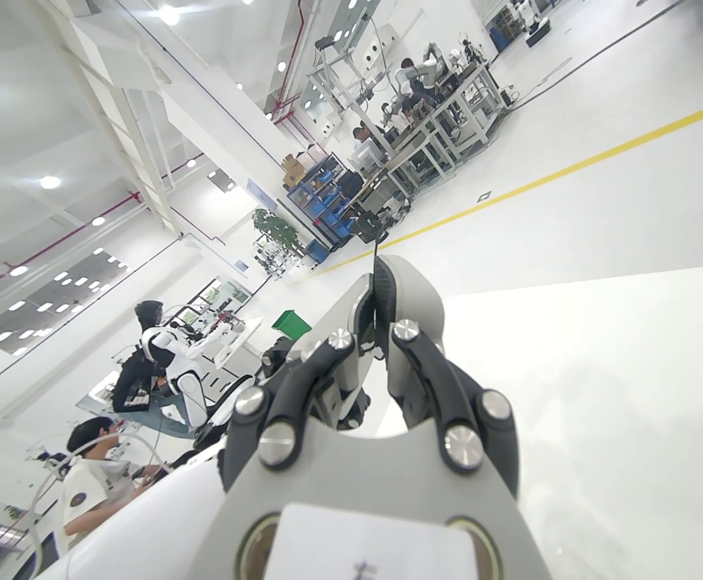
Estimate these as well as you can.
Estimate depth: the spot at pixel (257, 178). [m] Answer: 4.65
Estimate how far from the lens the spot at pixel (304, 98) is. [m] Answer: 6.53
Which is the closer of the two, the spot at pixel (158, 18) or the spot at pixel (122, 245)? Answer: spot at pixel (158, 18)
the depth at the spot at pixel (514, 29)? [m] Answer: 4.81
